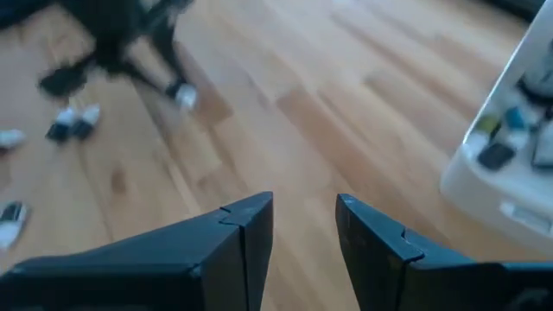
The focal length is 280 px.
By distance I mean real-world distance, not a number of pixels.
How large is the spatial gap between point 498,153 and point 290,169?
0.182 meters

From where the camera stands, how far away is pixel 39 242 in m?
0.298

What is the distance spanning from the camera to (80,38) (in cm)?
45.0

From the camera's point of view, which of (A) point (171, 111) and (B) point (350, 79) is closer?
(B) point (350, 79)

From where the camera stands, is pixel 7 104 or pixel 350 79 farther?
pixel 7 104

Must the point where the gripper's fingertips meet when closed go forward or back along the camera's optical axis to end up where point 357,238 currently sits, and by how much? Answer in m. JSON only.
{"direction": "back", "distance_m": 0.026}

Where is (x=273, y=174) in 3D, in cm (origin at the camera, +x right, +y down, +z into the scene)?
(-0.8, 1.9, 28.5)

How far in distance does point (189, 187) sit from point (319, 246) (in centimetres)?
14.7

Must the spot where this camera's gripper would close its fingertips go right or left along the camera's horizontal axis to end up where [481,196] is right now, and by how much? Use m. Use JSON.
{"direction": "right", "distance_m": 0.132}

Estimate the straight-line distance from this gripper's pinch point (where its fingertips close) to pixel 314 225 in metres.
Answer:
0.155

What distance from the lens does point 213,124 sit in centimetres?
32.6

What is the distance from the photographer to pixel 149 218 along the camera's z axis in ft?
0.943

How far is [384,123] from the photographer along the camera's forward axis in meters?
0.288

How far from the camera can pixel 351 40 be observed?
1.138 feet

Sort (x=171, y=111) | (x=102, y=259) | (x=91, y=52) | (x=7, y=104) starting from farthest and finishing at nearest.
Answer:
1. (x=7, y=104)
2. (x=171, y=111)
3. (x=91, y=52)
4. (x=102, y=259)

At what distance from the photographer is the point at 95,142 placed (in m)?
0.347

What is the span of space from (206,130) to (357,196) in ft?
0.597

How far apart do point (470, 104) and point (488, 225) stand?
12.3cm

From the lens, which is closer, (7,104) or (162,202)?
(162,202)

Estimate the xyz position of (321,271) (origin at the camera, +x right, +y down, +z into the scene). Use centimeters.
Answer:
(3.4, 9.8, 23.8)

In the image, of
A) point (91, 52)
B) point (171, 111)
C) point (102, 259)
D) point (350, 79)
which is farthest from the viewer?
point (171, 111)

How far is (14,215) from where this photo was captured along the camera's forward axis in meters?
0.302

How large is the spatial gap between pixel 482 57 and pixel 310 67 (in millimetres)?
187

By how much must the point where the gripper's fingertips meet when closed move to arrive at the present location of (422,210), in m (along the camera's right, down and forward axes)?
(0.113, 0.029, 0.136)

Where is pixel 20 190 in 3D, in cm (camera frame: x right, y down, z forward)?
(-31.5, 4.1, 33.4)

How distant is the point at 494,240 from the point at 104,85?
482 millimetres

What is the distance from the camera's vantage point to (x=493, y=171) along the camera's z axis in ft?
0.795
